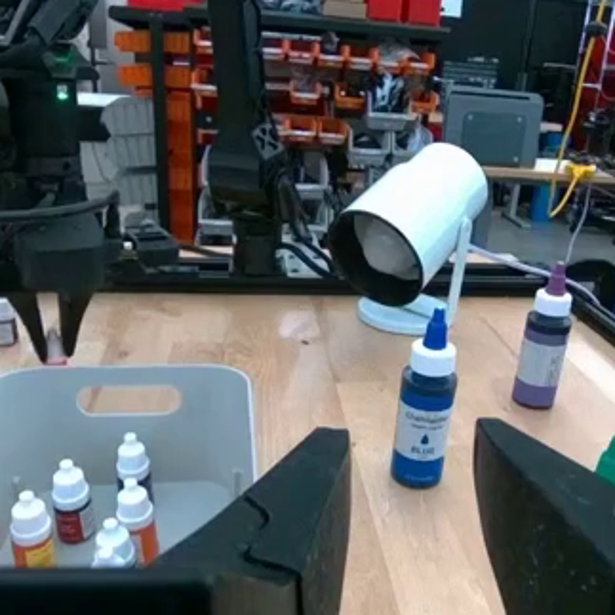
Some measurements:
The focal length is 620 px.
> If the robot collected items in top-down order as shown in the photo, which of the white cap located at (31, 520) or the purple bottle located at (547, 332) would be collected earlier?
the purple bottle
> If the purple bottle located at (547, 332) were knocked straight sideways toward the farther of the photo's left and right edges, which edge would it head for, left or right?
left
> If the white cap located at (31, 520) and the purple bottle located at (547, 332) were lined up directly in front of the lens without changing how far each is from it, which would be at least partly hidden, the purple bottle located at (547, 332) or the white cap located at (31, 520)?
the purple bottle
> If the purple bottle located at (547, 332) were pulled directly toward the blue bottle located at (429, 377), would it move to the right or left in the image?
left
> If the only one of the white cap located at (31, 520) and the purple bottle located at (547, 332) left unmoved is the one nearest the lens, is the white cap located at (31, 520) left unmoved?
yes
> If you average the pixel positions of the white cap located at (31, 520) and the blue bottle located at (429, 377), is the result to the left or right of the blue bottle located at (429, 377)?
left
